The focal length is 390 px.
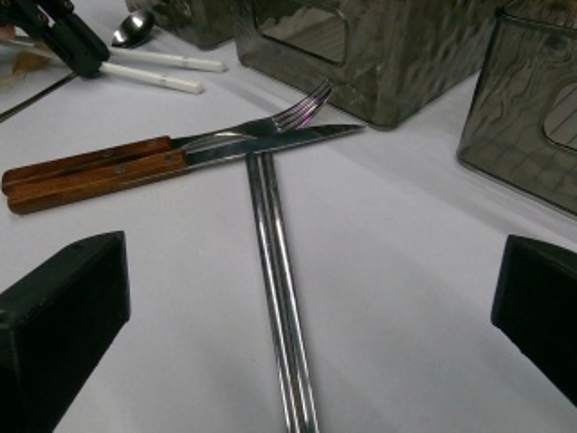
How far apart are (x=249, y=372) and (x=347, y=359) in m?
0.036

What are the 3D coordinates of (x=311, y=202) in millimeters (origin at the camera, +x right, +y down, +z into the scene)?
(11, -7, 201)

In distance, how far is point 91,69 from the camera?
305mm

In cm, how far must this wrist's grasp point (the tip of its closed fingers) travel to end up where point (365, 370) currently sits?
6.1

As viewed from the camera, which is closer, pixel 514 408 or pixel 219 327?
pixel 514 408

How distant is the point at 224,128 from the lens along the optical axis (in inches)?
9.63

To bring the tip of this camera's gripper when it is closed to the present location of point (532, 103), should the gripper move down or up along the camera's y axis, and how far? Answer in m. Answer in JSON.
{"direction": "up", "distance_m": 0.056}

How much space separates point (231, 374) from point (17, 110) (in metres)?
0.272

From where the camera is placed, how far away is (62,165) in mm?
219

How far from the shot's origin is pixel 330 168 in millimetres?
219

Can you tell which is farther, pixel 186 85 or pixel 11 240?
pixel 186 85

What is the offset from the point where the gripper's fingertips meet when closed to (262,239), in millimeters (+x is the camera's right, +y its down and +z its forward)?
(-16, 4, 73)

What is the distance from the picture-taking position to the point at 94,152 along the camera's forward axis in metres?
0.225

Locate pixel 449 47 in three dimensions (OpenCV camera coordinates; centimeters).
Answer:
(9.6, -10.1, 23.8)

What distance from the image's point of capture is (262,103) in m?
0.268

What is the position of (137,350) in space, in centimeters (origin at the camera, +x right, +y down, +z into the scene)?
(-5.9, 5.2, 15.0)

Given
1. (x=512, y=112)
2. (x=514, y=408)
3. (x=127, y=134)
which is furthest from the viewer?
(x=127, y=134)

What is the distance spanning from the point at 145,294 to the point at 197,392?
0.167 ft

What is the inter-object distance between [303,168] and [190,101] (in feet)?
0.370

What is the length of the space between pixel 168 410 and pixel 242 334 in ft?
0.121

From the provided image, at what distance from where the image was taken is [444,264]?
0.172 meters

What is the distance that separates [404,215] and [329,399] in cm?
9.5

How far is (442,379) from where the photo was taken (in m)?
0.138

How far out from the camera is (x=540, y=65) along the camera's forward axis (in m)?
0.165

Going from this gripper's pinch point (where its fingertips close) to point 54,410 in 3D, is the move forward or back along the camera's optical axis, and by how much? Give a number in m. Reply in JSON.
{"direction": "back", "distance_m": 0.049}

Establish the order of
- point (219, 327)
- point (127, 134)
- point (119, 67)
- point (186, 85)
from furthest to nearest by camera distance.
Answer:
point (119, 67)
point (186, 85)
point (127, 134)
point (219, 327)
